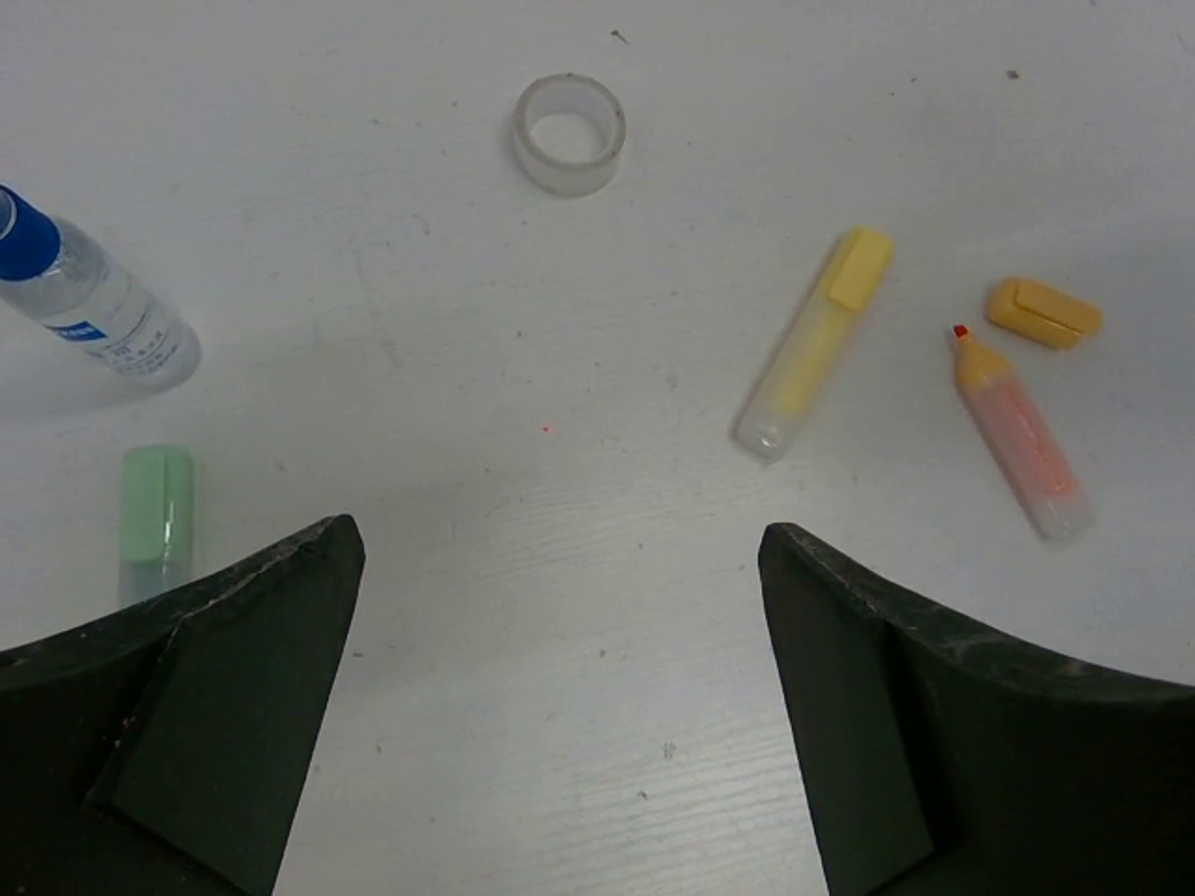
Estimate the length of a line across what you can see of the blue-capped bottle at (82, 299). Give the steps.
Physical span ~ 3.1 cm
Edges: (58, 336), (110, 258)
Span in the image = sqrt((110 - 58)**2 + (336 - 258)**2) = 94 px
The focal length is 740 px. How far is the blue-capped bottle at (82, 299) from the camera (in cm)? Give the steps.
Depth = focal length * physical span / span in the image = 740 * 3.1 / 94 = 24.4 cm
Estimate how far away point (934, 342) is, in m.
0.336
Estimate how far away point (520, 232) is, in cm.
32.8
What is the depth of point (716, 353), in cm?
32.4
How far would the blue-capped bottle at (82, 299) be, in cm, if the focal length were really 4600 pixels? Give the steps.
Depth = focal length * physical span / span in the image = 4600 * 3.1 / 94 = 151.7 cm
